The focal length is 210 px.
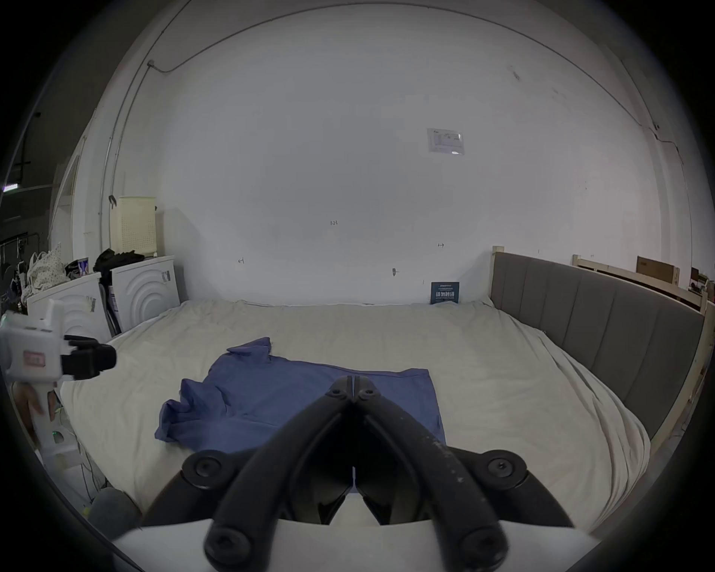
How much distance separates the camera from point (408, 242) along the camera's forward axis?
1.155 meters

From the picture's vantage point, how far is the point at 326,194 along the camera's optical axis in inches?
44.50

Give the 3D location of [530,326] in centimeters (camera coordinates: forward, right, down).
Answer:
(67.4, 70.9, 16.5)

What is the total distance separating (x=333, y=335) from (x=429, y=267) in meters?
0.699

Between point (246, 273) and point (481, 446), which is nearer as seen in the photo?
point (481, 446)

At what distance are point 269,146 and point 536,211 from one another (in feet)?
5.853

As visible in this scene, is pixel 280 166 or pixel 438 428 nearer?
pixel 438 428

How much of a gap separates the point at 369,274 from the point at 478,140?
110.0cm

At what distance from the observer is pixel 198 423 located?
1.029ft

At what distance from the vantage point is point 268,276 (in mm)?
1264

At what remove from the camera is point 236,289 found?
1305 millimetres

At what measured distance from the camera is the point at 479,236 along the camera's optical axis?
110.6 cm

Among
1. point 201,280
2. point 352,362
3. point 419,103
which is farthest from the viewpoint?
point 201,280

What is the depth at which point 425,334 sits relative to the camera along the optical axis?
76.6cm

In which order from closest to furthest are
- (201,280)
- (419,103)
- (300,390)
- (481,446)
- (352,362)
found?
(481,446), (300,390), (352,362), (419,103), (201,280)

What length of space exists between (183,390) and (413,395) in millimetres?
554

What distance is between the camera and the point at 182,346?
620mm

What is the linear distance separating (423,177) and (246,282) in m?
1.276

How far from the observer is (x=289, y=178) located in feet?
3.683

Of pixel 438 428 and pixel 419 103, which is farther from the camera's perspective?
pixel 419 103

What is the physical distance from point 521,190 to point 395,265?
99.3 cm

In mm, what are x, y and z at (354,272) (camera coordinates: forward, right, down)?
(1216, -15, -76)

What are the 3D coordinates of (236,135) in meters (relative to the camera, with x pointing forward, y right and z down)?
(1.064, -0.837, -1.034)
